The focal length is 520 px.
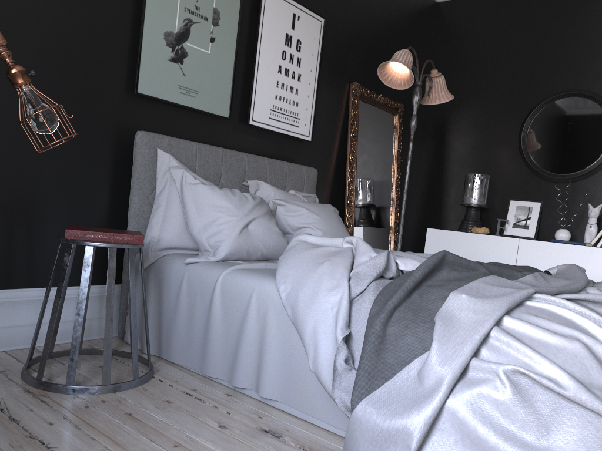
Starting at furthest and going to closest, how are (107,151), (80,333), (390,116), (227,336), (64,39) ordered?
(390,116), (107,151), (64,39), (227,336), (80,333)

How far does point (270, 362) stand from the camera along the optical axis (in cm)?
240

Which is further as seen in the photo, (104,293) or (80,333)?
(104,293)

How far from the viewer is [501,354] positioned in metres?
1.67

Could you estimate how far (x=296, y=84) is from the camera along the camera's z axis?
4.31 metres

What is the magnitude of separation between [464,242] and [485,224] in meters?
0.69

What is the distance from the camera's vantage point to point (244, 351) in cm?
250

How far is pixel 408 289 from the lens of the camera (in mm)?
2004

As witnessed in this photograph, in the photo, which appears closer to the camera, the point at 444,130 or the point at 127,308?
the point at 127,308

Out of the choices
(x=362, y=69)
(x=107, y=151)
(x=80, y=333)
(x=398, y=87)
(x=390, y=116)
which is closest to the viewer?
(x=80, y=333)

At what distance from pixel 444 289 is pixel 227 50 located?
99.7 inches

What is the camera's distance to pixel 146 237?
3095 millimetres

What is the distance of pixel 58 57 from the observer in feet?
9.40

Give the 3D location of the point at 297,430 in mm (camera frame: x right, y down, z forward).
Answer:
(-16, 816, 2189)

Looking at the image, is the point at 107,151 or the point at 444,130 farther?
the point at 444,130

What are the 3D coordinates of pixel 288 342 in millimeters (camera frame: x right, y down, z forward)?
(-57, 480, 2353)

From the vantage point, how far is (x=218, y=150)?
11.9 ft

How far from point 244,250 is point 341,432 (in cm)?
122

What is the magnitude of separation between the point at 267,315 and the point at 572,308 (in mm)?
1267

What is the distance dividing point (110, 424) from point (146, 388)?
43 centimetres

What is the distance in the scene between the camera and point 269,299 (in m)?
2.44

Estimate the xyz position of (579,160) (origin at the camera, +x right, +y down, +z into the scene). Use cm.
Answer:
(271, -74, 508)

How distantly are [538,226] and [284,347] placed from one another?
3.92 meters
